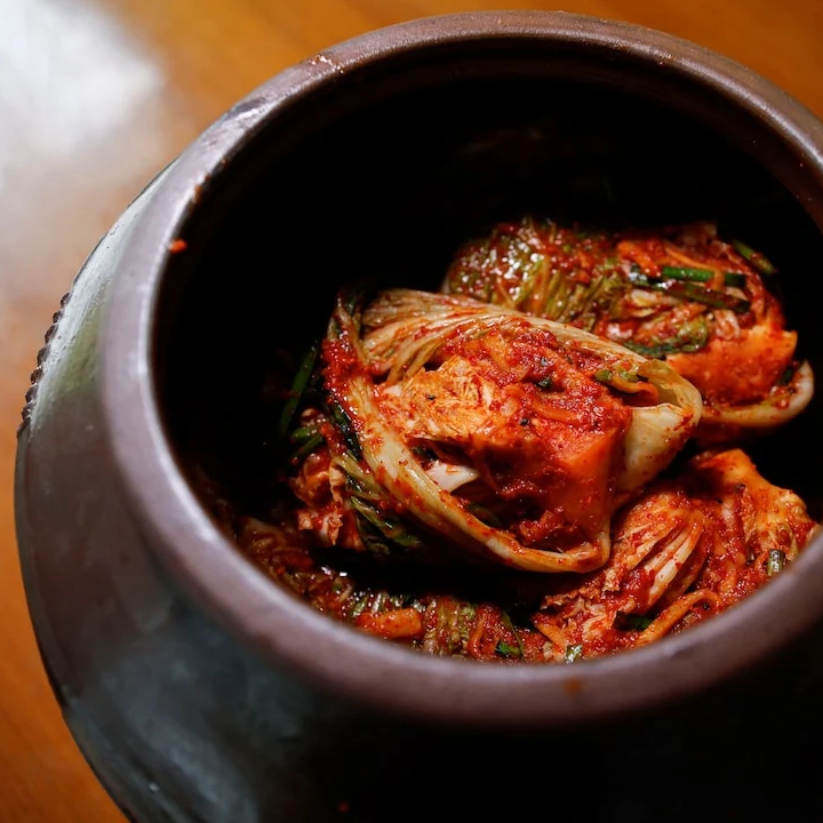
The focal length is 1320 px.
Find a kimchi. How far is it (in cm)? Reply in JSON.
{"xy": [542, 446], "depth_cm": 45.6}
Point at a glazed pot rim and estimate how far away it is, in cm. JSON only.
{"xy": [520, 684], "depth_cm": 36.5}
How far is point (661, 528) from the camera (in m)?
0.476
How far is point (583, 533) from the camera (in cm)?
46.9
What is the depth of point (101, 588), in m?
0.416
